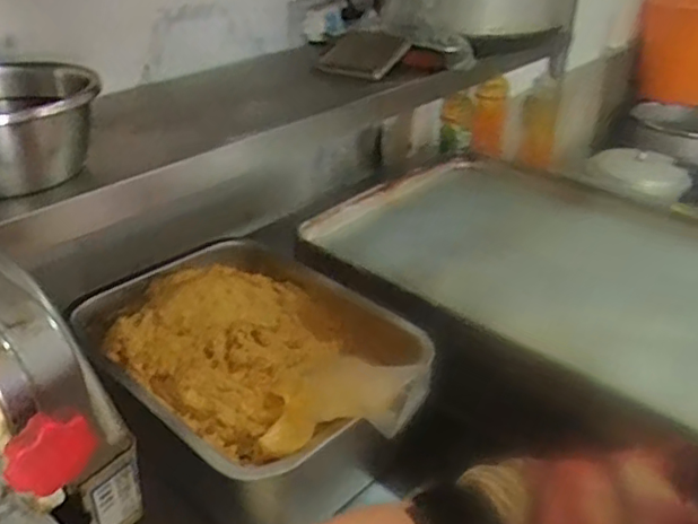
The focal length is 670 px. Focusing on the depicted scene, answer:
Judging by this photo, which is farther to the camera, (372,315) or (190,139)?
(190,139)

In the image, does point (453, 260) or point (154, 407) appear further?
point (453, 260)

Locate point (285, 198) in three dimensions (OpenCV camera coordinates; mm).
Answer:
(-125, -125, 1311)

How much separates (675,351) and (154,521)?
23.24 inches

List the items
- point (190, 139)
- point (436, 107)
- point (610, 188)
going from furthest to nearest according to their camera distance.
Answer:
point (610, 188) → point (436, 107) → point (190, 139)

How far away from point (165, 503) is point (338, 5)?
0.81 meters

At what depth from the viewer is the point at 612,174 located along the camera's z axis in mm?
1954

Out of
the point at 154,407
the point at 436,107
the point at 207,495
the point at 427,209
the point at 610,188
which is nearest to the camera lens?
the point at 154,407

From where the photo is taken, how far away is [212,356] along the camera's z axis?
649mm

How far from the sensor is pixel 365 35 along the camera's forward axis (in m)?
1.03

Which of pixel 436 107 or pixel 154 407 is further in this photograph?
pixel 436 107

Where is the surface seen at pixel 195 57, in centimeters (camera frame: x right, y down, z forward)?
(-23.3, -31.2, 101.9)

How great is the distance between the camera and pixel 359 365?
61.4cm

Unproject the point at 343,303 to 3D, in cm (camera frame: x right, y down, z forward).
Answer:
(-0.6, 4.7, 76.0)

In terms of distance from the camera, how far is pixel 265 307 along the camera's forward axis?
0.78 meters

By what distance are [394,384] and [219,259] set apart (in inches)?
13.92

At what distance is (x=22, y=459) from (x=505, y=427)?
535 mm

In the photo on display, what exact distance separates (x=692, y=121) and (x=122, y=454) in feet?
8.21

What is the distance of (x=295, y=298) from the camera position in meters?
0.80

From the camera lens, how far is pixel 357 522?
11.61 inches

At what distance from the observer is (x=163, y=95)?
2.899 feet

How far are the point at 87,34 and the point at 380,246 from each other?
0.48 metres

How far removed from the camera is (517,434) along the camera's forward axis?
739mm
